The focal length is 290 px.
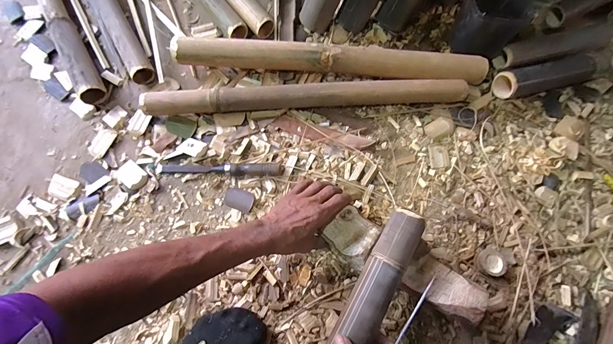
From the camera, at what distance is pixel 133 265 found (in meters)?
0.315

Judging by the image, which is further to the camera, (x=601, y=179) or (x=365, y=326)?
(x=601, y=179)

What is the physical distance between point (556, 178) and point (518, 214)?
11.4cm

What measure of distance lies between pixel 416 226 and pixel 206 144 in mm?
422

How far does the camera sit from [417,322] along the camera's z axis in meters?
0.506

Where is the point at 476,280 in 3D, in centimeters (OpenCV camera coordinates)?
(30.9, 19.7, 52.9)

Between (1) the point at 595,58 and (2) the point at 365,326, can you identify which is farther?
(1) the point at 595,58

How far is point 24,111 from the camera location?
0.611m

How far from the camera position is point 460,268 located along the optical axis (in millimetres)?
536

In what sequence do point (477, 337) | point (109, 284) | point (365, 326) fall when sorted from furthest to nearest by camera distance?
point (477, 337) → point (365, 326) → point (109, 284)

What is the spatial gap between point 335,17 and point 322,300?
61.4 centimetres

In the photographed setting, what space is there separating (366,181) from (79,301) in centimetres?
46.0

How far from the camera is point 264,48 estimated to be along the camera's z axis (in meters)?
0.591

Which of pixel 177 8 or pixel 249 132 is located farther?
pixel 177 8

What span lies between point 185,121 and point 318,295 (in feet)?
1.421

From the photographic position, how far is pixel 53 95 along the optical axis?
61.8 cm

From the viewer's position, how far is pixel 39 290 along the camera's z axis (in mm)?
259

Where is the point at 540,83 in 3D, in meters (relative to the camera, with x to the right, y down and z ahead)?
(0.491, -0.186, 0.611)

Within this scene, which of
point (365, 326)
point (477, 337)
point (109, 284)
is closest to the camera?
point (109, 284)

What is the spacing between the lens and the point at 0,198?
1.819 ft

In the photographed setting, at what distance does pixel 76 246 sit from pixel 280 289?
375mm

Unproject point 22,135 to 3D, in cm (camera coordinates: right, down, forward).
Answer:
(-58.3, -7.5, 59.7)

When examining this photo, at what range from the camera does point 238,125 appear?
606mm
